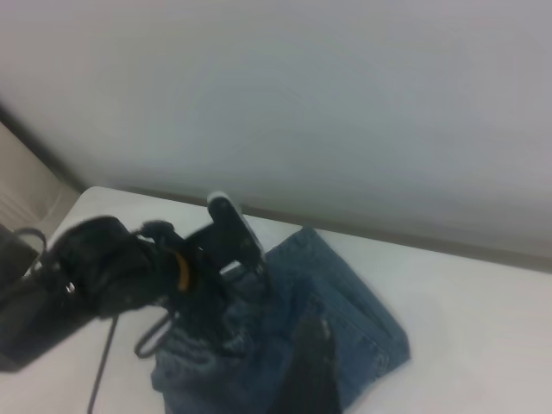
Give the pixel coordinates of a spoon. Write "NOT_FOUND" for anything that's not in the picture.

NOT_FOUND

What's the camera's distance to the pants seen at (345, 327), in m? Leave out the unit. Write "NOT_FOUND" for anything that's not in the picture.

0.632

